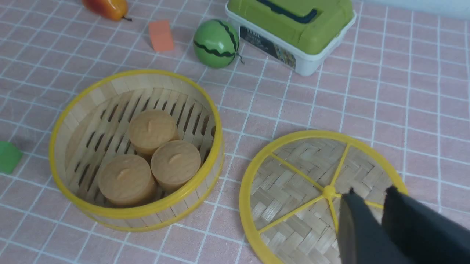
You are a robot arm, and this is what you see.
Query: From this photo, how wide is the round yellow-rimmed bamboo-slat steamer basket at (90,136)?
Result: roughly 8.7 inches
